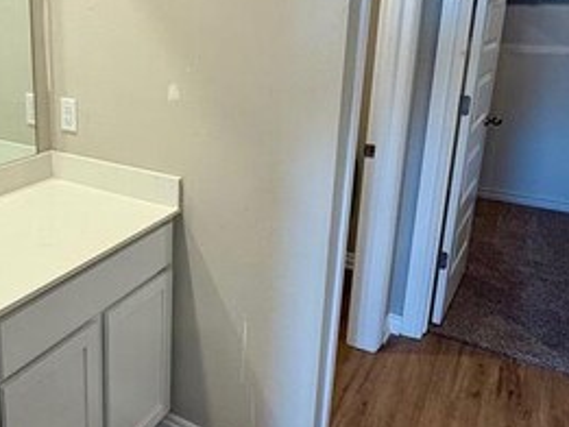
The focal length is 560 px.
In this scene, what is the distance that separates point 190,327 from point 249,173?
587mm

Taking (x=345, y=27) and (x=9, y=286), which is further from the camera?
(x=345, y=27)

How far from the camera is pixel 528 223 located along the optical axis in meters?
4.51

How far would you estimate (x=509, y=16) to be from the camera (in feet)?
15.0

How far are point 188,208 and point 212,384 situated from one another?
0.60 metres

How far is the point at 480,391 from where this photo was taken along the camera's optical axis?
261 centimetres

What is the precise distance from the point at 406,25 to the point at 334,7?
0.95 meters

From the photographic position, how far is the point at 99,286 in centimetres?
145

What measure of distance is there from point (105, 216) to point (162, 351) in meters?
0.50

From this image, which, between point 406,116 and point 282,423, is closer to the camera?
point 282,423

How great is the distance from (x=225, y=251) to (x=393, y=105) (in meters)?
1.01

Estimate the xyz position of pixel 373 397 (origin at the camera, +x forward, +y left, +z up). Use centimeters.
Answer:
(246, -29, -69)

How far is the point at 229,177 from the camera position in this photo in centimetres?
168

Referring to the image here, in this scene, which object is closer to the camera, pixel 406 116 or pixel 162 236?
pixel 162 236

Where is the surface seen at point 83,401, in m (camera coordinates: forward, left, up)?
(1.50, 0.55, -0.50)

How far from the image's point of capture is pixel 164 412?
1.97m

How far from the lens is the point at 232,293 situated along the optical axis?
180 centimetres

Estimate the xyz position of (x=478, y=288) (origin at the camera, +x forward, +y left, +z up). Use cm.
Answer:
(343, -94, -36)

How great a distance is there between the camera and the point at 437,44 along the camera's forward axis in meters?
2.46

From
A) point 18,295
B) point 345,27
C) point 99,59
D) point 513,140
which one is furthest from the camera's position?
point 513,140

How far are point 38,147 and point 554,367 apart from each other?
2308mm

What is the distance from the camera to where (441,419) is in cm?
240

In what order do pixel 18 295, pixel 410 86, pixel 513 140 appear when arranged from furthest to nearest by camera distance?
1. pixel 513 140
2. pixel 410 86
3. pixel 18 295
